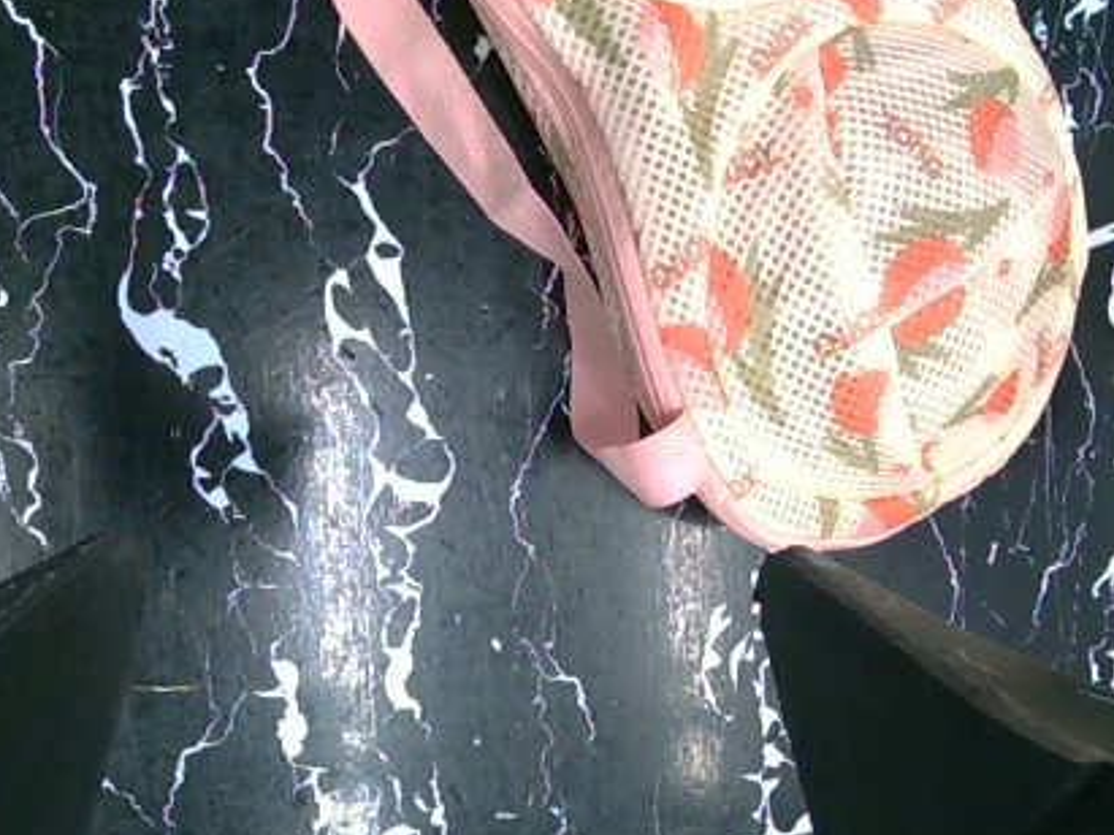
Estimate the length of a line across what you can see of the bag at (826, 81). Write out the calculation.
Physical size ≈ 17.3 cm
Edge pixels: (481, 205), (1015, 14)
Apparent size = √((1015 - 481)² + (205 - 14)²) = 567 px
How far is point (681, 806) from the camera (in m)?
0.34
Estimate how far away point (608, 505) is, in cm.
32.8
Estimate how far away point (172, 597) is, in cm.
28.7
